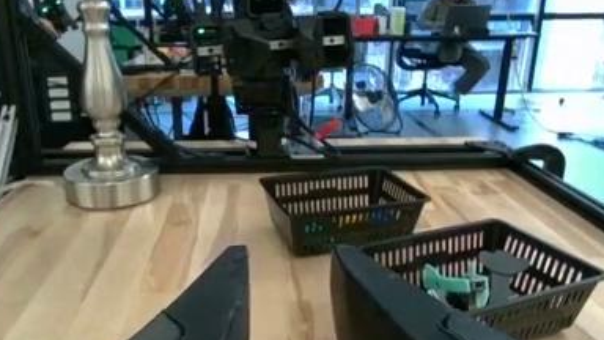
Q: Tell me the distance from the camera to the point at (403, 57). In cm, please.
A: Around 394.0 centimetres
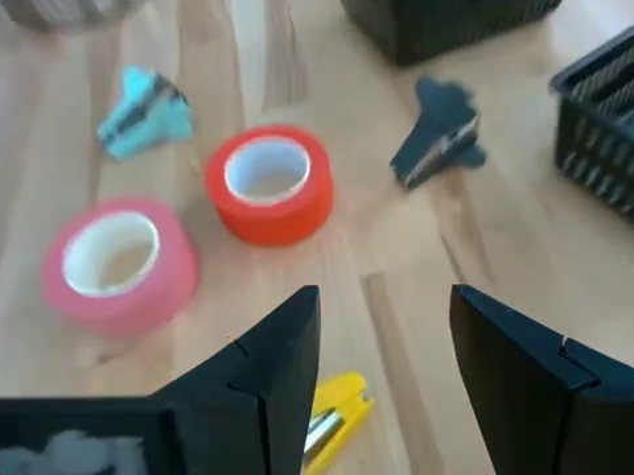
Q: Tell me the distance from the camera to the point at (552, 100). In cm, please.
A: Around 24.8 centimetres
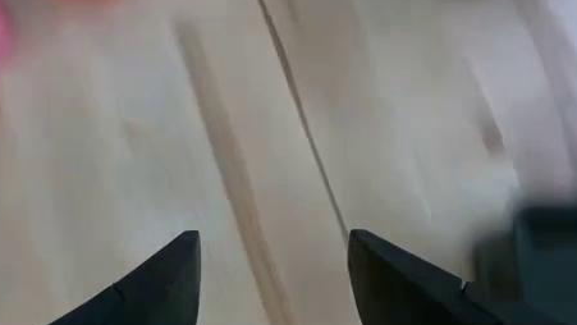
Q: Tell me the distance from the camera to the point at (503, 50). In cm, please.
A: Around 21.7 centimetres
